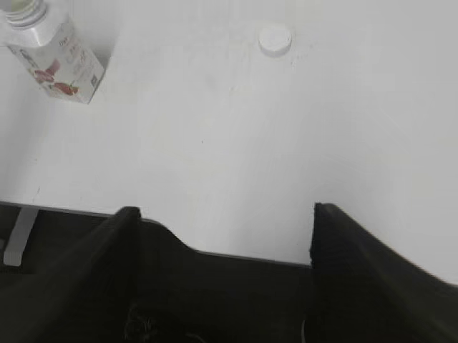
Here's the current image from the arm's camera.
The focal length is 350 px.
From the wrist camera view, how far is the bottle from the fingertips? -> About 31.3 centimeters
